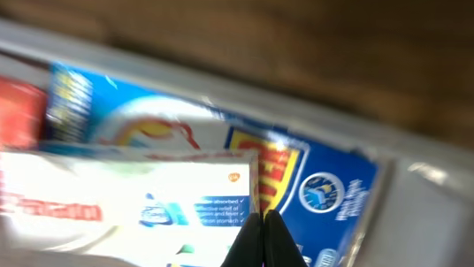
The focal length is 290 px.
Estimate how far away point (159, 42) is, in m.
0.175
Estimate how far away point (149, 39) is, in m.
0.175
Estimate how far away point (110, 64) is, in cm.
17.9
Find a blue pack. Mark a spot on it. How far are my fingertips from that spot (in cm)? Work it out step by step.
Where the fingertips would meet: pixel (262, 234), depth ≈ 9.5 cm
Blue pack: pixel (104, 111), depth ≈ 15.4 cm
Ahead = object depth - fingertip depth = 15.4 - 9.5 = 5.9 cm
Right of the fingertips ≈ -8.5 cm
Down from the fingertips ≈ -4.4 cm
Distance = √(ahead² + right² + down²) = √(5.9² + (-8.5)² + (-4.4)²) = 11.2 cm
